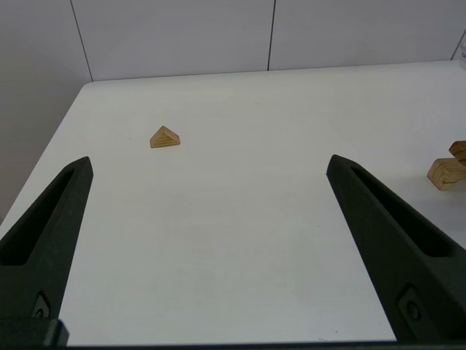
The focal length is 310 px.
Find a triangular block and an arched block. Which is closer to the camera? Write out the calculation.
Triangular block: at (164, 137), depth ≈ 50.0 cm
Arched block: at (445, 175), depth ≈ 38.0 cm
Comparison: 38.0 < 50.0
Closer to the camera: arched block
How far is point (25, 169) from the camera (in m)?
0.892
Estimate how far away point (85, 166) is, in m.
0.111
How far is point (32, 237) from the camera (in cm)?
8.6
